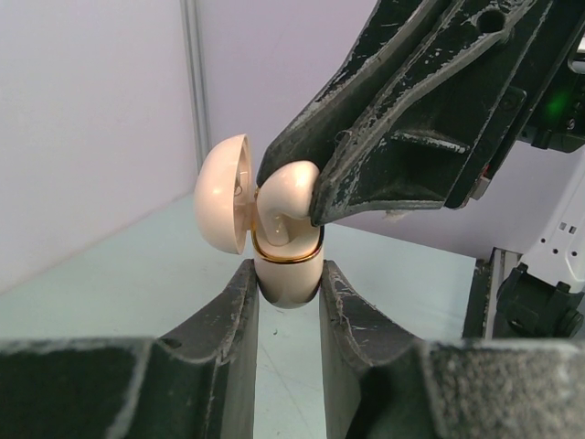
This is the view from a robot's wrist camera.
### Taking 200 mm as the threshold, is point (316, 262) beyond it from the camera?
No

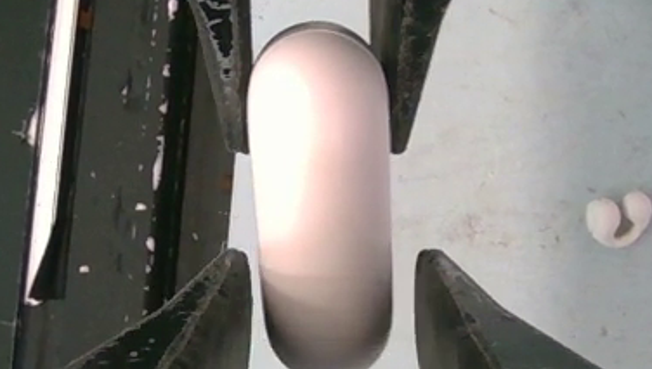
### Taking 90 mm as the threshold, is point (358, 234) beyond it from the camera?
Yes

